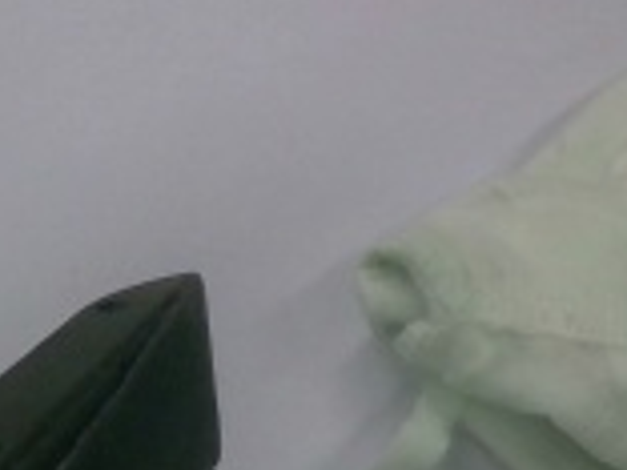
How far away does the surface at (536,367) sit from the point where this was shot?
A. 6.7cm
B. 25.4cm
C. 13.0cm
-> C
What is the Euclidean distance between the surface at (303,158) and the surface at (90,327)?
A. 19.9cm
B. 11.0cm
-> B
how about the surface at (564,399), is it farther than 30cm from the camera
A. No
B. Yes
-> A
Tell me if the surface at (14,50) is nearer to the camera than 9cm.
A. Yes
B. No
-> B
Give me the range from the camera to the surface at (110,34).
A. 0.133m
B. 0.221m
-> B
